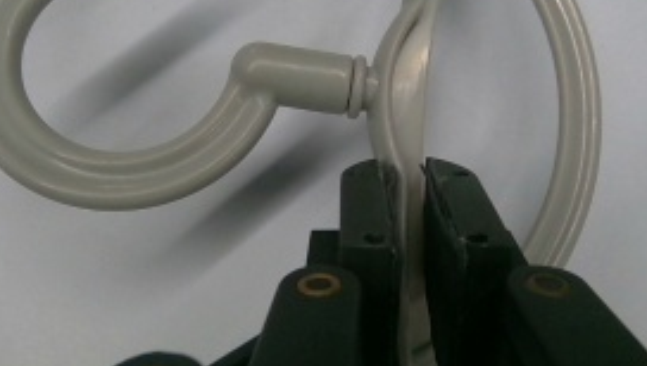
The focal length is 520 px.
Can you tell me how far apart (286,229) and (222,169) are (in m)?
0.05

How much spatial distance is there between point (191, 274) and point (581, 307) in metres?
0.10

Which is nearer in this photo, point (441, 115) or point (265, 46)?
point (265, 46)

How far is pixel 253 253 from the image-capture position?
0.14 meters

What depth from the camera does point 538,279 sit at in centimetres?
7.0

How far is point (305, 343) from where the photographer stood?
0.199 feet

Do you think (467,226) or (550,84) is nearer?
(467,226)

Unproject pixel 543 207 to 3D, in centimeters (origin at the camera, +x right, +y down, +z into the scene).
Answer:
(4.8, 0.5, 11.0)

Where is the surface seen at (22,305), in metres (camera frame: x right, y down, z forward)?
(-0.077, 0.031, 0.137)

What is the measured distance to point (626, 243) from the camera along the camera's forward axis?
12.9cm

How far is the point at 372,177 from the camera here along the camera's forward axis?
0.301 feet

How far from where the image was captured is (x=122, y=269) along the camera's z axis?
13.7cm

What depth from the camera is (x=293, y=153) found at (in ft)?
0.46

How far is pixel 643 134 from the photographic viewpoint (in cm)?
13.4

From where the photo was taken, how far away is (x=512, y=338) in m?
0.07

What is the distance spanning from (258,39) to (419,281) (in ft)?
0.29

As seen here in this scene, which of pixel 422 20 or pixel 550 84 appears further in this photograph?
pixel 550 84

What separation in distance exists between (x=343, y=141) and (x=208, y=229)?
1.67 inches

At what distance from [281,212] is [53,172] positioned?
0.06 metres

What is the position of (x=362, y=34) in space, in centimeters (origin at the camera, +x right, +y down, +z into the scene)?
(1.1, -4.2, 14.5)

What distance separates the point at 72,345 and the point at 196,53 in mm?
83
